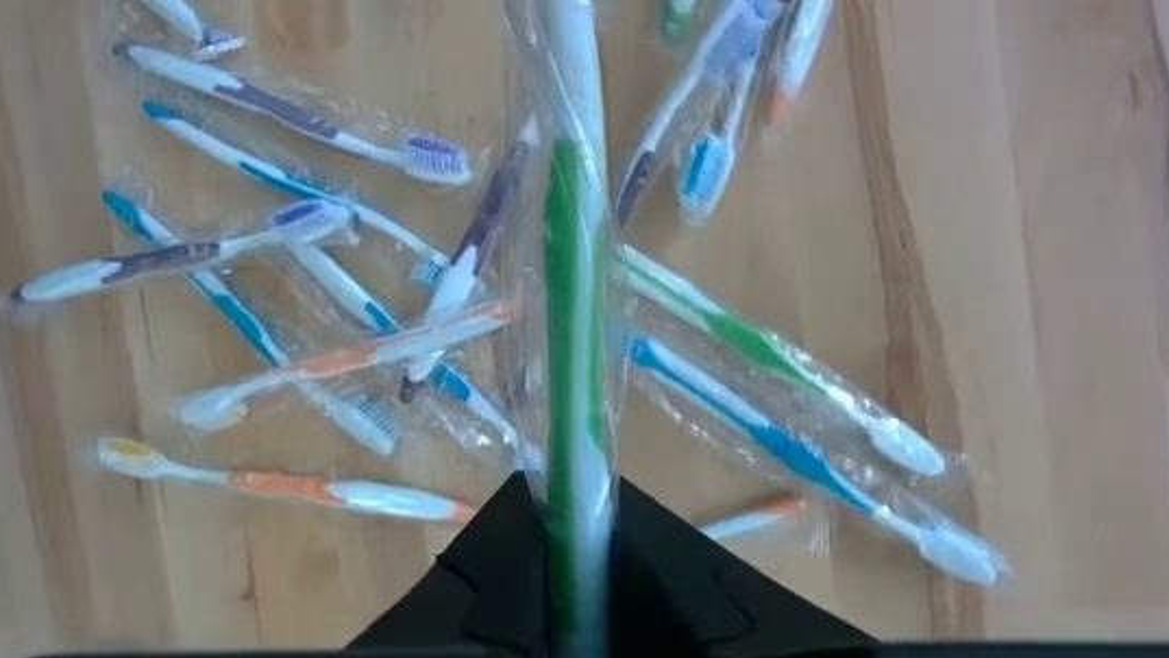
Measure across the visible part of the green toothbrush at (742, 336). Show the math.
Real span ≈ 15.4 cm
Edge pixels: (620, 255), (944, 469)
Apparent span = √((944 - 620)² + (469 - 255)²) = 388 px
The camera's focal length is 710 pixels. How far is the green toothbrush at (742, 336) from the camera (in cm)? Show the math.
Distance = focal length · real span / apparent span = 710 · 15.4 / 388 = 28.2 cm
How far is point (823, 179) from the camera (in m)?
0.29
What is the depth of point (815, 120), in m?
0.29
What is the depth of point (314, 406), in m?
0.33
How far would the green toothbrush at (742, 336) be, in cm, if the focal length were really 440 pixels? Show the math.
Distance = focal length · real span / apparent span = 440 · 15.4 / 388 = 17.5 cm
